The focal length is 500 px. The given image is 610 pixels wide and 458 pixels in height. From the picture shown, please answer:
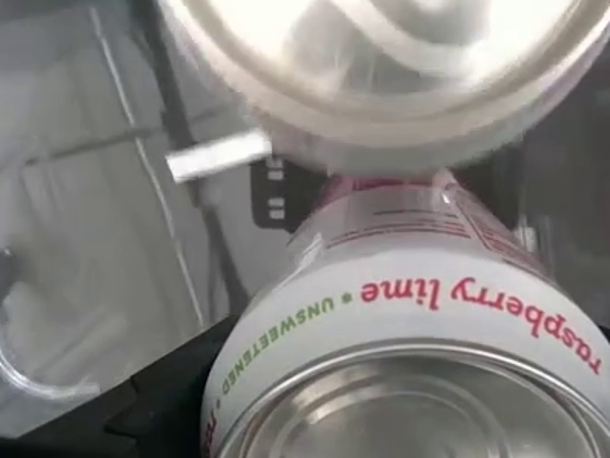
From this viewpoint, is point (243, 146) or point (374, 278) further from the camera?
point (243, 146)

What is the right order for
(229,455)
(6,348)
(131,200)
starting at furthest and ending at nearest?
1. (6,348)
2. (131,200)
3. (229,455)

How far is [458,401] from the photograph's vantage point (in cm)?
6.4

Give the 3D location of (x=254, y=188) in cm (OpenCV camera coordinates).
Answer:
(-1.8, -1.5, 18.9)

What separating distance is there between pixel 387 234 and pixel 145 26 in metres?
0.143

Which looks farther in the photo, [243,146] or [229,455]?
[243,146]

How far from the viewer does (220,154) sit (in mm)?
188

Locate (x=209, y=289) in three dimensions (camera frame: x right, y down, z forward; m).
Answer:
(-0.037, 0.024, 0.201)

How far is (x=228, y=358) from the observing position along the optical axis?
7.3cm

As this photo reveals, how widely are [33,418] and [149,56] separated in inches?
6.39

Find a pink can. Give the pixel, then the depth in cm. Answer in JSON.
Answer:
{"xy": [423, 384], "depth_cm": 6.4}

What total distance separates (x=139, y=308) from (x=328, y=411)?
0.513 ft

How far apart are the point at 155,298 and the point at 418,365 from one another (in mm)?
160

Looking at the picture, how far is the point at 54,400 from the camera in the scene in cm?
22.0

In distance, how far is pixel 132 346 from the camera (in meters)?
0.210

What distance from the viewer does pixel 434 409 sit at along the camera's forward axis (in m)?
0.065

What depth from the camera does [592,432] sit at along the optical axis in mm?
59

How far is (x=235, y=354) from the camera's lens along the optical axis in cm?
7.2
